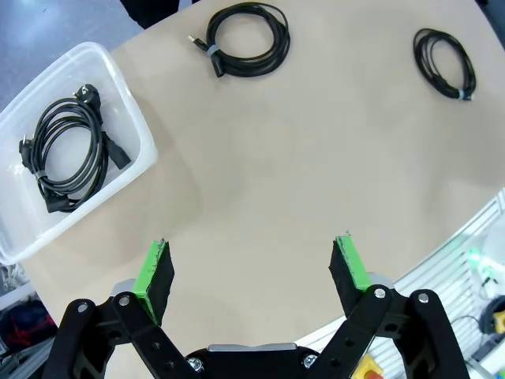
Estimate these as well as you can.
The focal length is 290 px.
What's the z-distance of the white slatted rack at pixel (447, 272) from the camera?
60.8 cm.
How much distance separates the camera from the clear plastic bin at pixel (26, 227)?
40.7 cm.
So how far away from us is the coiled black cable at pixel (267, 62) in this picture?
41.9 cm.
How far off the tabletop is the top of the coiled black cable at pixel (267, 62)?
1.9 cm.
